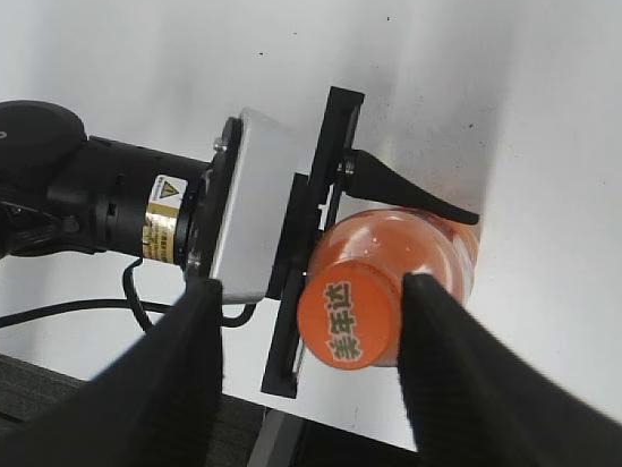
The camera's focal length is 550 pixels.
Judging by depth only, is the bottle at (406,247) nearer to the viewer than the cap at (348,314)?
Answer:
No.
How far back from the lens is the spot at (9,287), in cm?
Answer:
50.8 centimeters.
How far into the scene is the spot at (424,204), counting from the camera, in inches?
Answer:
11.1 inches.
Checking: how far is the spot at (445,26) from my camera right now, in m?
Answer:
0.367 meters.
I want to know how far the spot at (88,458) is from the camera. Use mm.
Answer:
63 millimeters.
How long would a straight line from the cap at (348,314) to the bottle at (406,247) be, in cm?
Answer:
4.7 centimeters.
